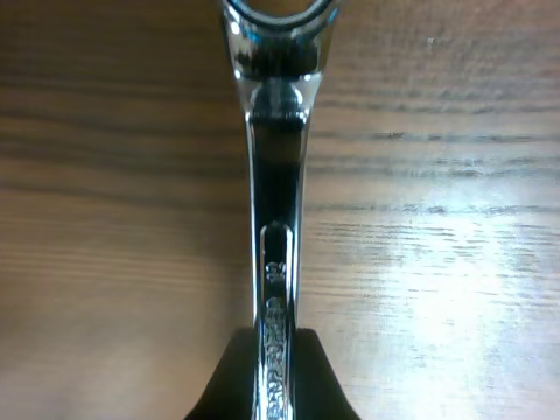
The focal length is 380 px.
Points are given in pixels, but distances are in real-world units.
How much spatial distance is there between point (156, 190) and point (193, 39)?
0.127ft

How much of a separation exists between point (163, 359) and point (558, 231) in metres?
0.13

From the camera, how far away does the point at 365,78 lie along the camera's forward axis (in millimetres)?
81

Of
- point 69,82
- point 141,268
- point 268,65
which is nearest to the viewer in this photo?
point 268,65

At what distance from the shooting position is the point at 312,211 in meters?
0.10

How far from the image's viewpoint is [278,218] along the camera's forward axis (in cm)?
7.8

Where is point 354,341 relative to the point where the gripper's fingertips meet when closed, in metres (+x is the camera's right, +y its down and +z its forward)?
(0.025, 0.007, 0.026)

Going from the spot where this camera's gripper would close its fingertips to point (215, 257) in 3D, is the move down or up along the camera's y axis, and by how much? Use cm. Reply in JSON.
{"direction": "up", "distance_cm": 2.1}

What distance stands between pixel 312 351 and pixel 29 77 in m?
0.09

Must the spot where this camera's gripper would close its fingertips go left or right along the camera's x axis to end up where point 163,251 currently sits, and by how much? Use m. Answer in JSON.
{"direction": "left", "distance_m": 0.032}

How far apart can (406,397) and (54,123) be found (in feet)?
0.46

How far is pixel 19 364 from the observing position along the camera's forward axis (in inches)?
5.52

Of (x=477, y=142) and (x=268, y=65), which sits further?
(x=477, y=142)

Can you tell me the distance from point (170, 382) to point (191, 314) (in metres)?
0.04

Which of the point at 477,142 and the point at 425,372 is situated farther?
the point at 425,372

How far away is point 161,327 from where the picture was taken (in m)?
0.12

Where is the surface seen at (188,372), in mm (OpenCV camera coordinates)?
(-33, 58, 135)

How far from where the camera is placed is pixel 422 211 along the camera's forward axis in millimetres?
96

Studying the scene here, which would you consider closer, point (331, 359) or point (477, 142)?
point (477, 142)

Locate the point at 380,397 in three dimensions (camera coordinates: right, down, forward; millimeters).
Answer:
(36, 66, 134)

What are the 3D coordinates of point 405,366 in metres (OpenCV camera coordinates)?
(0.041, 0.052, 0.125)

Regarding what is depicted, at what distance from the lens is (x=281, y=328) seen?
8.8 centimetres

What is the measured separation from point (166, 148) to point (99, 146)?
1.7 centimetres

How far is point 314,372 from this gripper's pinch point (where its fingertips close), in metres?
0.03

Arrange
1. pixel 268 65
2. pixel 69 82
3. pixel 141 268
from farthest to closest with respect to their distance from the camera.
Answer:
pixel 141 268
pixel 69 82
pixel 268 65

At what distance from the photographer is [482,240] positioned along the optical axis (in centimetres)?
9.9

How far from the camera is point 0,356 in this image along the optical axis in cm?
13.9
